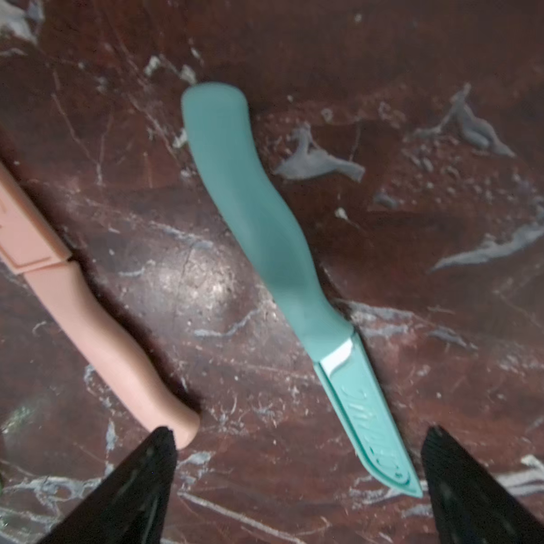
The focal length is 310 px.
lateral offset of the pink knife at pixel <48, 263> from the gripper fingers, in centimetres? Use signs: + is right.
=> -8.6
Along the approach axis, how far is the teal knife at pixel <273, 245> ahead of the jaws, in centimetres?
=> 2.5
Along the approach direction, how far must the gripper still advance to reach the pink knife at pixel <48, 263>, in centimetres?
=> 3.1
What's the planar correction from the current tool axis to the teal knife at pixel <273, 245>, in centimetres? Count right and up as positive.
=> (-0.8, 5.1)
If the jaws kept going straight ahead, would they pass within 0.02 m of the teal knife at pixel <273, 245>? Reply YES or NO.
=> NO
